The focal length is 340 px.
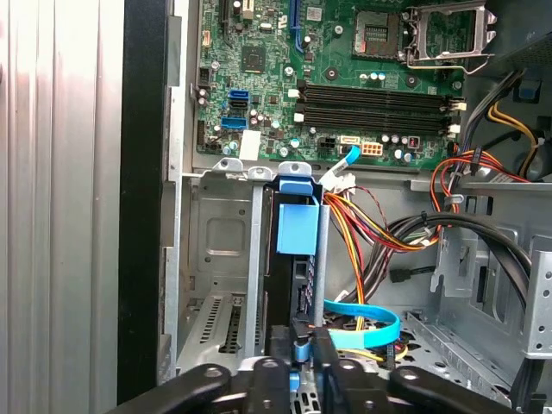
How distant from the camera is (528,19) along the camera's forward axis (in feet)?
0.825

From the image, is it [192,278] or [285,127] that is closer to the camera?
[285,127]

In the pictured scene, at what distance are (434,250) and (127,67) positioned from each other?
0.310 m

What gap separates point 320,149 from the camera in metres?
0.311

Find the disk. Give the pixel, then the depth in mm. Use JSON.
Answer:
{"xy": [293, 268], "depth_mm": 184}

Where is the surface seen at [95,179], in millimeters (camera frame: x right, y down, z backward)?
(-174, -31, -326)

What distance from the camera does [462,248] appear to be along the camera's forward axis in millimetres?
286

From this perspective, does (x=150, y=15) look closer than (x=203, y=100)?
Yes

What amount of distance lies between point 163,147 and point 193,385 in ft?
0.338

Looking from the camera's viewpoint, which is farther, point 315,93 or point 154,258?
point 315,93

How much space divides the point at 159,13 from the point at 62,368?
1.155 ft

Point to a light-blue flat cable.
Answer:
(366, 335)

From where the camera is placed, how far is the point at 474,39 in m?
0.291

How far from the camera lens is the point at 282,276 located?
0.184 metres

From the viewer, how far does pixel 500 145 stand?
33.2cm

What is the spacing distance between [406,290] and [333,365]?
26.1cm

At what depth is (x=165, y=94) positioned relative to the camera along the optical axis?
15.4cm

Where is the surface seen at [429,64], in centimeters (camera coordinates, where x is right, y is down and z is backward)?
(13.9, -13.4, -30.6)

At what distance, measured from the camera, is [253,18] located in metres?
0.298
